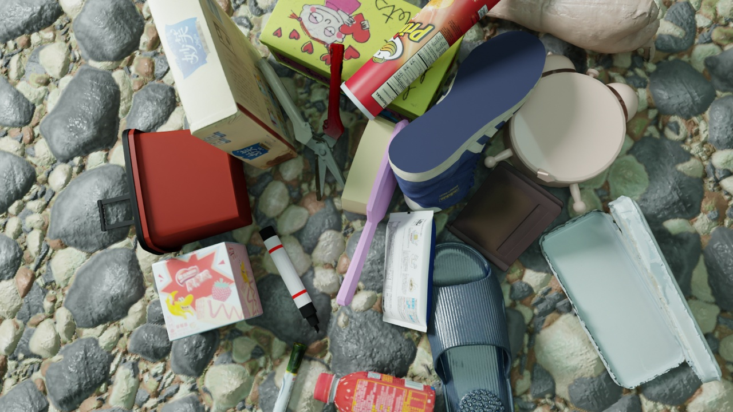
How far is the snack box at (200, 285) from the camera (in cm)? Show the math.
Opposite edges: (159, 300), (253, 274)
Actual span across the line of sight: about 11.8 cm
Apparent span = sqrt((253 - 159)^2 + (300 - 274)^2) = 98 px
Focal length: about 530 px
Depth = focal length * actual span / apparent span = 530 * 11.8 / 98 = 63.8 cm
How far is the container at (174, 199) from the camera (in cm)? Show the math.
Opposite edges: (97, 201), (249, 201)
Actual span across the line of sight: about 18.4 cm
Apparent span = 249 - 97 = 152 px
Depth = focal length * actual span / apparent span = 530 * 18.4 / 152 = 64.2 cm
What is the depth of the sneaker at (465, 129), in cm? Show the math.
Opposite edges: (542, 42), (403, 195)
Actual span across the line of sight: about 24.1 cm
Apparent span = sqrt((542 - 403)^2 + (195 - 42)^2) = 207 px
Depth = focal length * actual span / apparent span = 530 * 24.1 / 207 = 61.7 cm
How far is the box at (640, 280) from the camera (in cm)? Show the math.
Opposite edges: (615, 199), (708, 382)
Actual span across the line of sight: about 22.4 cm
Apparent span = sqrt((708 - 615)^2 + (382 - 199)^2) = 205 px
Depth = focal length * actual span / apparent span = 530 * 22.4 / 205 = 57.9 cm
